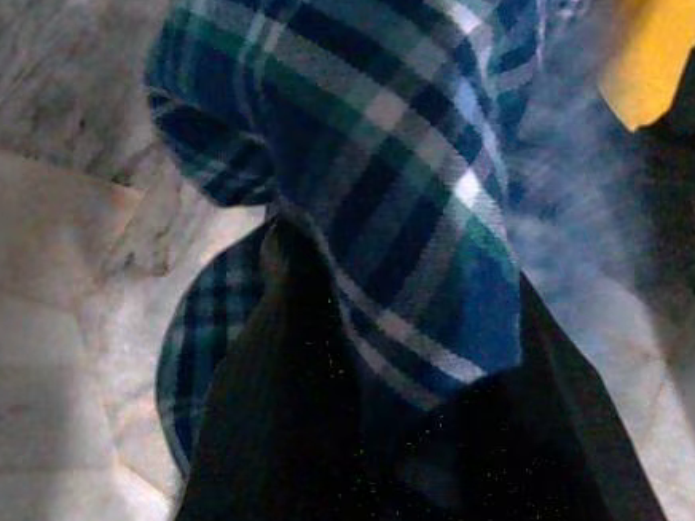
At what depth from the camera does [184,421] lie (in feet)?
0.374

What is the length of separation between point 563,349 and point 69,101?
39.86 inches

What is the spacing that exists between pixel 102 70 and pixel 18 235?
0.308 meters

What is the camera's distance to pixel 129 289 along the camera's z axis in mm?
795

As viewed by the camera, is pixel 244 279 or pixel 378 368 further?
pixel 244 279

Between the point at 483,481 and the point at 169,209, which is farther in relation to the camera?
the point at 169,209

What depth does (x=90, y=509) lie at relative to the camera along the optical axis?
674 millimetres

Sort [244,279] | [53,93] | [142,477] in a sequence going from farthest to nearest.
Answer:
[53,93] → [142,477] → [244,279]

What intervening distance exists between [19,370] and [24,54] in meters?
0.534

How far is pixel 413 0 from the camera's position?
6.2 centimetres

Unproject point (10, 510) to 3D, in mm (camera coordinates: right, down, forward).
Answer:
(-347, 257, 667)

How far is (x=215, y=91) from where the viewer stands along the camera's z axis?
7.7 cm

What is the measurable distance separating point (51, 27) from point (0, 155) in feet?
0.900

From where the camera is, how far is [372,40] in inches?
2.45

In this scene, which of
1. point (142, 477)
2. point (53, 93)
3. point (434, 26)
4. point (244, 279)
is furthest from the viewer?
point (53, 93)

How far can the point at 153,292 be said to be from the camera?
79.5 centimetres

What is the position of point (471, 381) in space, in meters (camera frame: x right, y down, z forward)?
(0.012, 0.011, 0.062)

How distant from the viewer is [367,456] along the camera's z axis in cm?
6.5

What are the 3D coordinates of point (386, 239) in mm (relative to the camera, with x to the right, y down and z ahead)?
(4, -2, 60)

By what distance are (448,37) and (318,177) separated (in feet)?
0.061

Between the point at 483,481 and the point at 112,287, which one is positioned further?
the point at 112,287

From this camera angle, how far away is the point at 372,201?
0.061 m

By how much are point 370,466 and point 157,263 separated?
0.788 m
